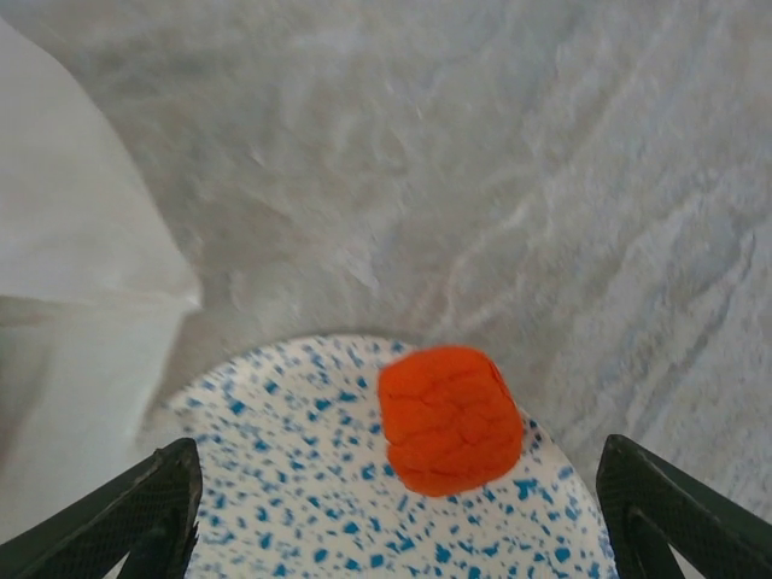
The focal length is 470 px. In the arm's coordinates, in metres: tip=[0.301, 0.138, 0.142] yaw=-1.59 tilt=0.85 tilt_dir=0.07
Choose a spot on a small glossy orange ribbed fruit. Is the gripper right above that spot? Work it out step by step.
Small glossy orange ribbed fruit: pixel (449, 420)
Spot straight below the gripper: (424, 473)
Gap right in the image ≈ 0.010 m
Gap up in the image ≈ 0.018 m
Image right, in the arm's axes = (cos(yaw), sin(yaw)) = (cos(-1.59), sin(-1.59)) = (-0.019, -1.000)
Image up, in the arm's axes = (-sin(yaw), cos(yaw)) = (1.000, -0.019)
Move = gap right × image right + gap up × image up = 0.010 × (-0.019, -1.000) + 0.018 × (1.000, -0.019) = (0.018, -0.010) m
Target = tip + move = (0.301, 0.138) + (0.018, -0.010) = (0.319, 0.128) m
Distance to move = √(0.018² + (-0.010)²) = 0.021 m
Lined up (within 0.02 m)? 0.021 ≥ 0.02, so no
